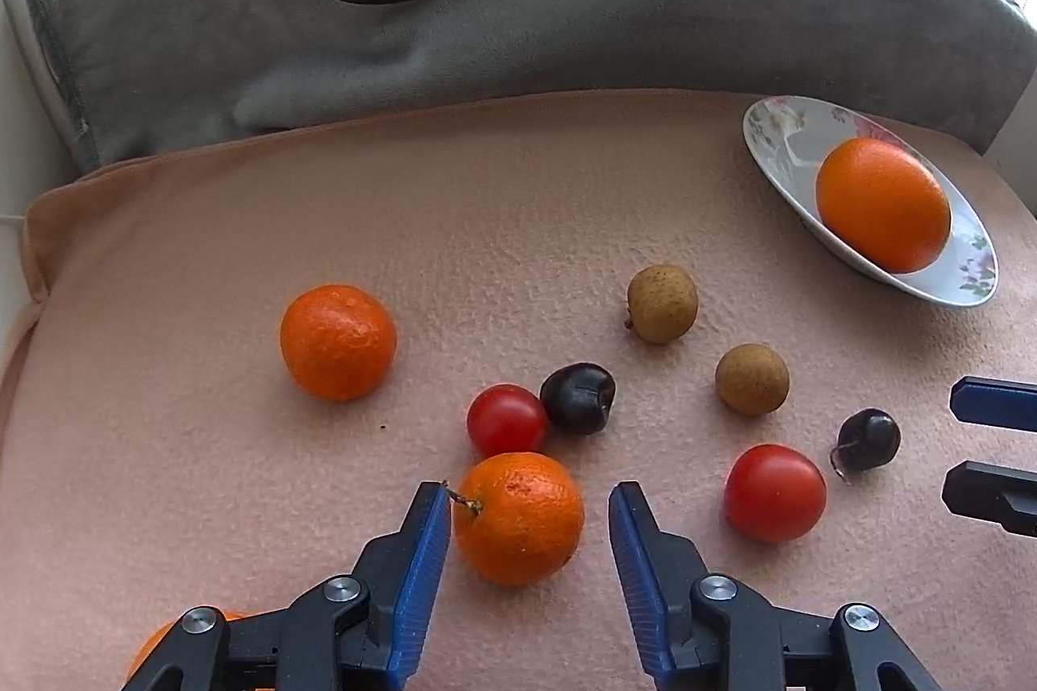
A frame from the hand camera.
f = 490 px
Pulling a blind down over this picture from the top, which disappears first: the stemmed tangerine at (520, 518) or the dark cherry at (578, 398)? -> the dark cherry
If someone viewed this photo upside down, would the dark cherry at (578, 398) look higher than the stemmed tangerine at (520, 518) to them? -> no
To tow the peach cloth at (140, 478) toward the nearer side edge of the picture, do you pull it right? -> no
